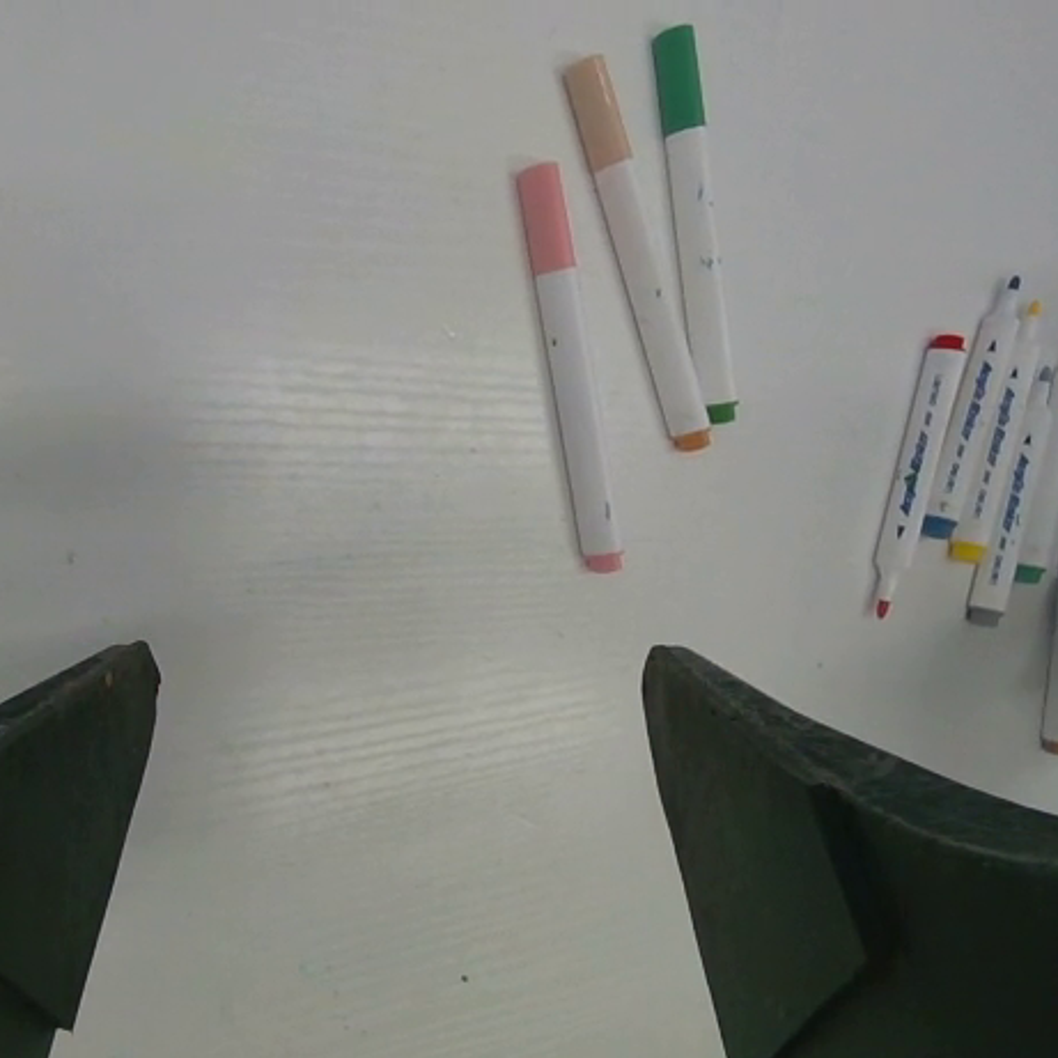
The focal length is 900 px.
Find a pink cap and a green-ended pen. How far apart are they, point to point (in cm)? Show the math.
Pink cap: pixel (542, 193), depth ≈ 25.9 cm
Green-ended pen: pixel (673, 51), depth ≈ 27.3 cm
Offset across the image ≈ 6.5 cm
Depth offset = 27.3 − 25.9 = 1.4 cm
Distance = √(offset across the image² + depth offset²) = √(6.5² + 1.4²) = 6.6 cm
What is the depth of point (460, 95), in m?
0.250
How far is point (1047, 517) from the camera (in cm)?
38.1
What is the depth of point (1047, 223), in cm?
36.9
